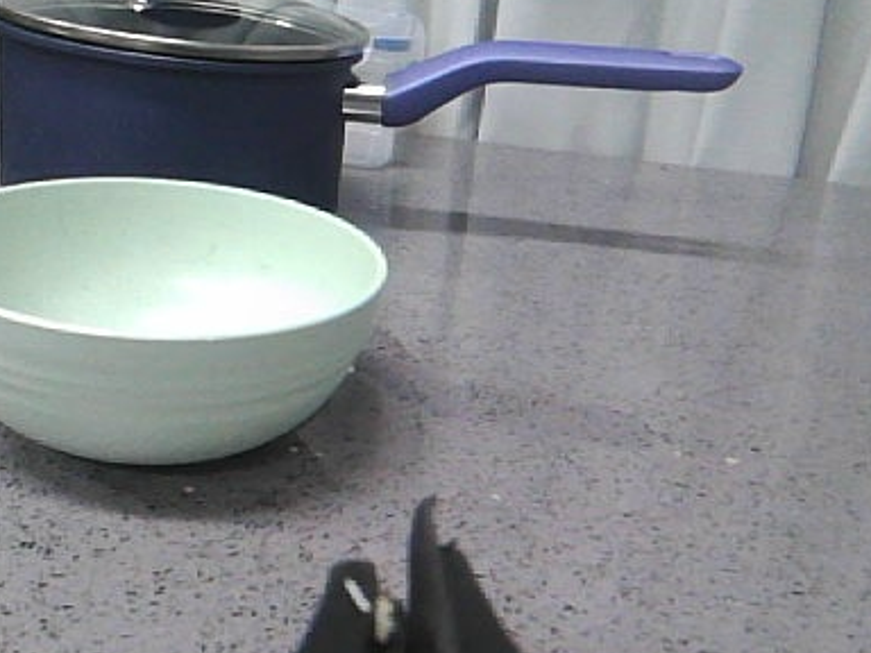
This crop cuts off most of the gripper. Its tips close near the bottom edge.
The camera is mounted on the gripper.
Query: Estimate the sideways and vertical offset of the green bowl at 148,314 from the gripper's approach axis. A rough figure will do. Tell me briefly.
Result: Move the gripper 0.08 meters left and 0.06 meters down.
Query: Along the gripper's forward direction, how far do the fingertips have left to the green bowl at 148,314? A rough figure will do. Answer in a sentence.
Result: Measured along the approach axis, the fingertips are short of the green bowl at 148,314 by 0.26 meters.
